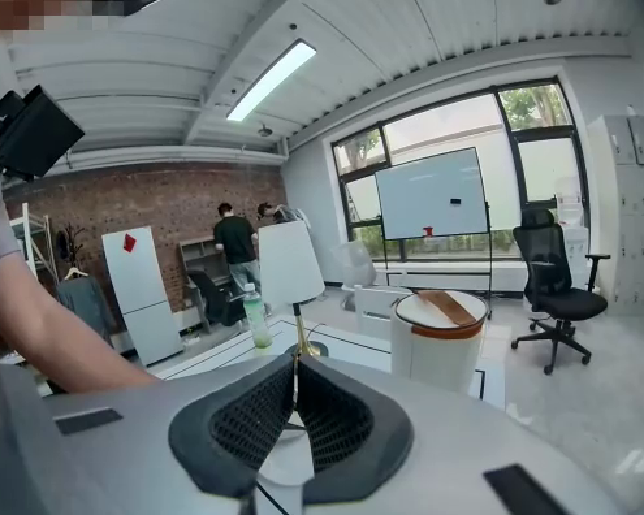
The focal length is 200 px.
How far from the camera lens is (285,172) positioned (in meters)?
3.650

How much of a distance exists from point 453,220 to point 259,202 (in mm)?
2947

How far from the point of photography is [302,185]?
3.509 meters

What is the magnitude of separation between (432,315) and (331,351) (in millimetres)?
368

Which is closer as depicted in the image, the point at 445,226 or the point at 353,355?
the point at 353,355

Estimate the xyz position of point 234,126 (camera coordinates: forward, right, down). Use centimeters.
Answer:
(241.4, -123.6, -195.9)

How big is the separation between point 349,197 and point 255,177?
1704mm

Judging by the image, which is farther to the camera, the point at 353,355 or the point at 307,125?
the point at 307,125

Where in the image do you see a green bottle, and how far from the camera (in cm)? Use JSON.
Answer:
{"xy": [258, 316], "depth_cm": 58.8}

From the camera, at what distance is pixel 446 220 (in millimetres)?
2024

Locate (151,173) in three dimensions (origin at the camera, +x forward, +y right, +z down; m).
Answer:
(1.955, -2.269, -1.166)

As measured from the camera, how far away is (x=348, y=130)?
2.829m

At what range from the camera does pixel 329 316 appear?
7.692 ft

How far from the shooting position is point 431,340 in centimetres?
23.2

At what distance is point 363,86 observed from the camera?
6.915 feet

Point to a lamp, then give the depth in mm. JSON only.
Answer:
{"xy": [289, 265], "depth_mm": 432}

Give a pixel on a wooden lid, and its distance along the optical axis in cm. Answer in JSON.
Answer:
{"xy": [439, 325], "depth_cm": 23.2}

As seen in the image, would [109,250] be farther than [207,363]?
Yes

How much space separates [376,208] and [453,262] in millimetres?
1393

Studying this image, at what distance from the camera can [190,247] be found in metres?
2.376
